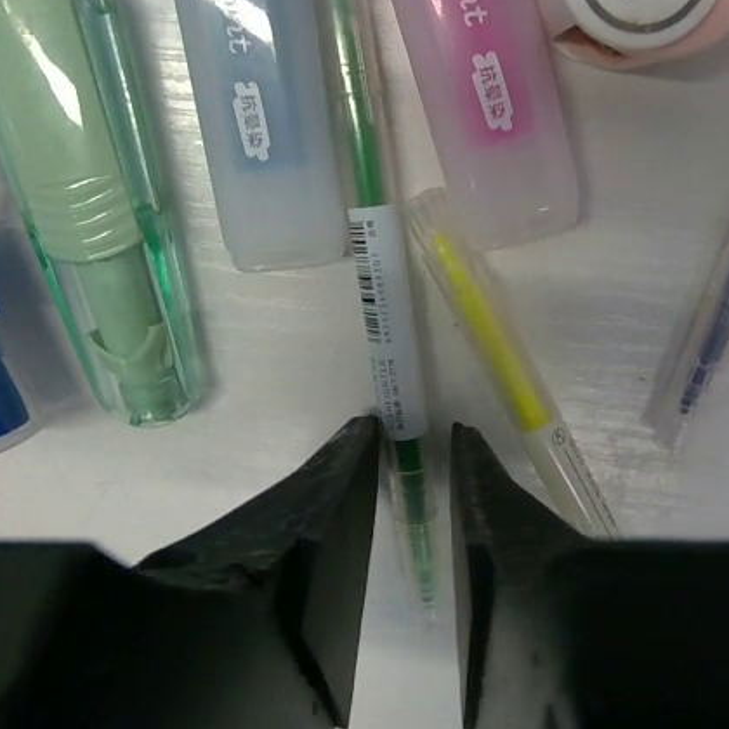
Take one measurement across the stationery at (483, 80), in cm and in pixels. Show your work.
True span ≈ 2.3 cm
Endpoints: (423, 98), (551, 61)
Span in pixels = √((551 - 423)² + (98 - 61)²) = 133 px
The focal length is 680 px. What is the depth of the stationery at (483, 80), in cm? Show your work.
Distance = focal length × true span / span in pixels = 680 × 2.3 / 133 = 11.8 cm
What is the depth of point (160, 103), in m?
0.13
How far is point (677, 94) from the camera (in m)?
0.13
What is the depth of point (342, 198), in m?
0.13
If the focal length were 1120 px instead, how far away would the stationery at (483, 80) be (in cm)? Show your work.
Distance = focal length × true span / span in pixels = 1120 × 2.3 / 133 = 19.4 cm
